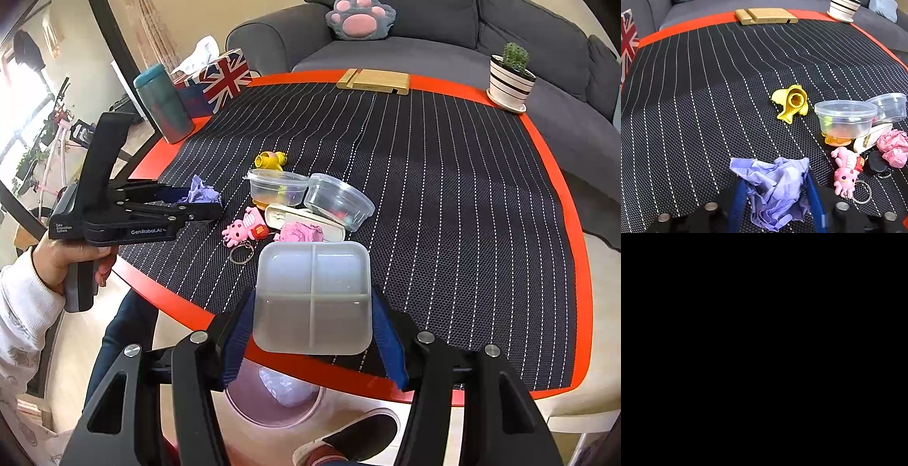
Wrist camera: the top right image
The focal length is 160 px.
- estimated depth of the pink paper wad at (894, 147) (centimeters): 12.0
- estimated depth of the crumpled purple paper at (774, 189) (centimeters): 9.2
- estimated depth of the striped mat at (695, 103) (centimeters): 16.2
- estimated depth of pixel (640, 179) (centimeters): 11.2
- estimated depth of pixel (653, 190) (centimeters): 10.9
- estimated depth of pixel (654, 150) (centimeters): 13.1
